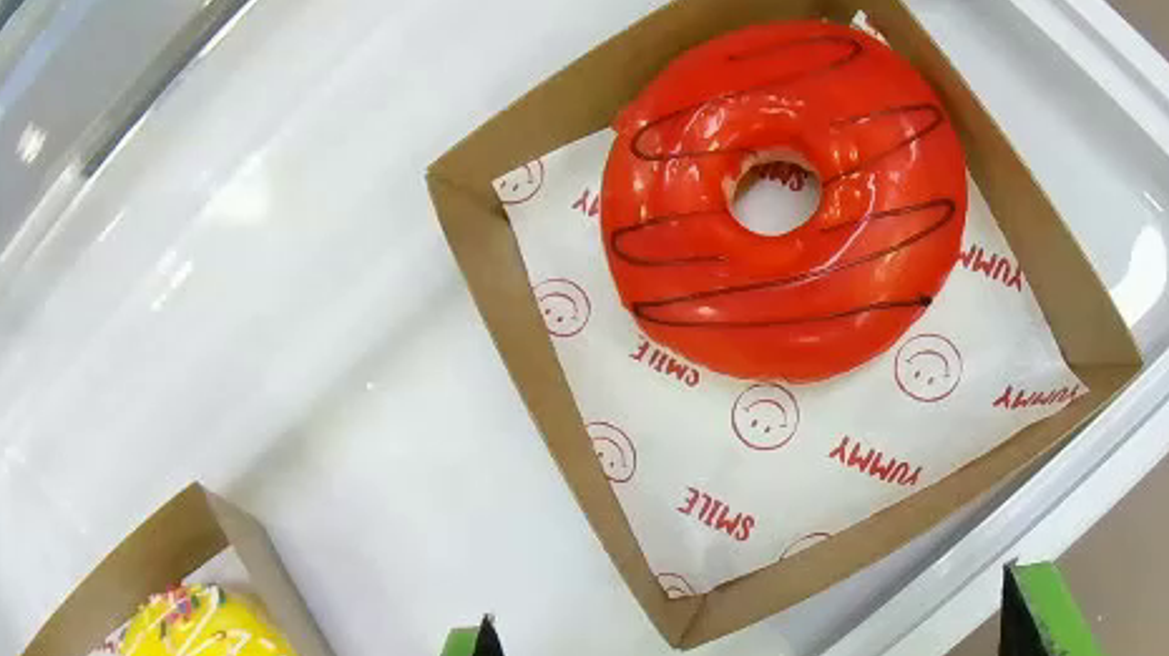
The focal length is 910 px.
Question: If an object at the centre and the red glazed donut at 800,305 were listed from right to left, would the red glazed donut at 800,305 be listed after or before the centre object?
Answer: before

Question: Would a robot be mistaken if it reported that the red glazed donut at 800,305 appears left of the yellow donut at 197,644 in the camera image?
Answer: yes

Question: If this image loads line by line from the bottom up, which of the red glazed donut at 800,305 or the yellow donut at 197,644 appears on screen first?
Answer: the yellow donut

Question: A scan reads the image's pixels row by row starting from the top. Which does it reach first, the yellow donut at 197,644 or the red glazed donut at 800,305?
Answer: the red glazed donut

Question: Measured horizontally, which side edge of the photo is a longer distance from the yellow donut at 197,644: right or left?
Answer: right

